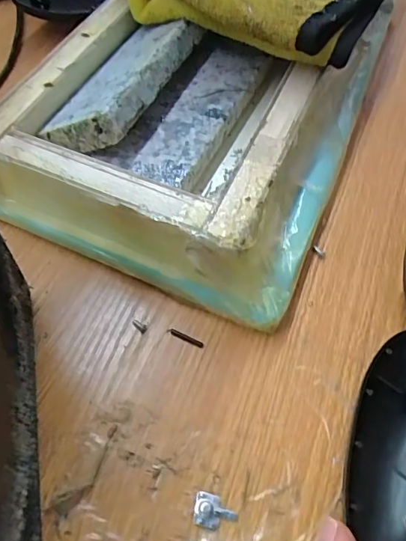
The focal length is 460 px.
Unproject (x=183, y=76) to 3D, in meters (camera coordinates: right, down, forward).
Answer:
(-0.011, -0.108, 0.249)

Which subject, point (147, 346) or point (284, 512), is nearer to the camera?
point (284, 512)

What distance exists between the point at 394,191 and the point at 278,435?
0.14m

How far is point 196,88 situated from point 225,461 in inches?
7.11

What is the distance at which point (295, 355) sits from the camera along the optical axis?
199 mm

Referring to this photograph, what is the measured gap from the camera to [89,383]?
0.615 ft

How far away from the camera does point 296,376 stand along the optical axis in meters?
0.20

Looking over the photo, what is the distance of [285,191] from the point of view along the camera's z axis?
0.726ft

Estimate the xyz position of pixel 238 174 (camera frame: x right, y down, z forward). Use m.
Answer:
(0.015, -0.040, 0.192)

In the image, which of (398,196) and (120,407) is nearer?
(120,407)

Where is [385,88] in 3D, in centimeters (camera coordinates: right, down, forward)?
(11.3, -11.3, 28.7)

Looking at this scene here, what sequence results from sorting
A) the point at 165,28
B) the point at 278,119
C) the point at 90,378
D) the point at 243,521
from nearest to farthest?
the point at 243,521 → the point at 90,378 → the point at 278,119 → the point at 165,28

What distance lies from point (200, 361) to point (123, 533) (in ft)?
0.21

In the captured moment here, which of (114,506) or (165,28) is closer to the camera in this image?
(114,506)

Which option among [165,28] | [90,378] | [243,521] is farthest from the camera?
[165,28]

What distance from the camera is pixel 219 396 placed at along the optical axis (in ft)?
0.62

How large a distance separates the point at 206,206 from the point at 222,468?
97 millimetres

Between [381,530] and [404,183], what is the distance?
162mm

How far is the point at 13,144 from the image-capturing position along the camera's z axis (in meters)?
0.20

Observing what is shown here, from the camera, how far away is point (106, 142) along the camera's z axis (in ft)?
0.67

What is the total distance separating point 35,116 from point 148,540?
7.16 inches

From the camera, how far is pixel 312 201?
0.735 ft

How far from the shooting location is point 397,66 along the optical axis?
11.87 inches
